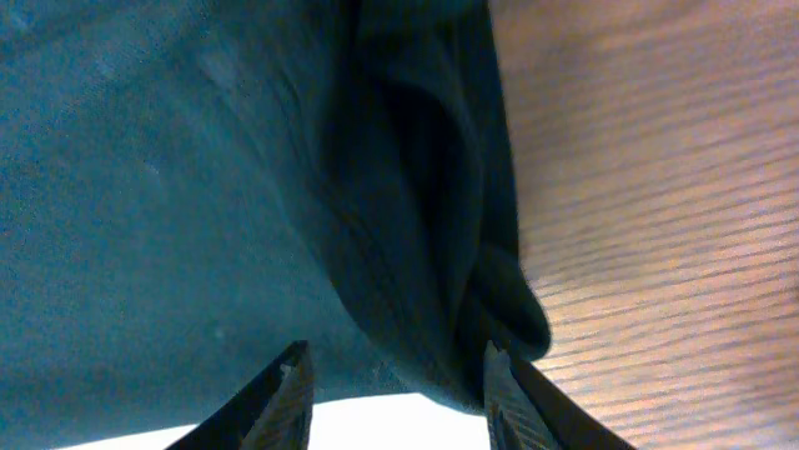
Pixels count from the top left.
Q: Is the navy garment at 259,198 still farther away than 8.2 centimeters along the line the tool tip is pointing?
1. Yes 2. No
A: 2. No
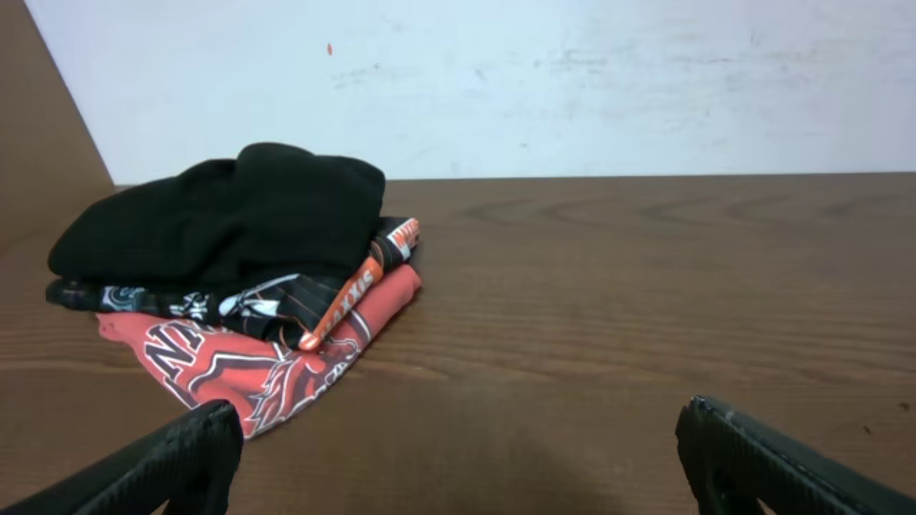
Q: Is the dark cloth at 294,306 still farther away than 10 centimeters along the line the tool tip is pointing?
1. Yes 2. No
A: 1. Yes
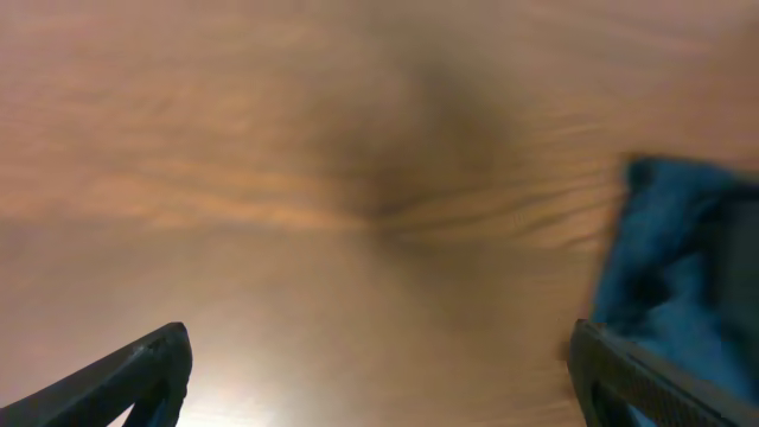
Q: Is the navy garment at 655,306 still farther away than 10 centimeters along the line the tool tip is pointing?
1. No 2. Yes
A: 2. Yes
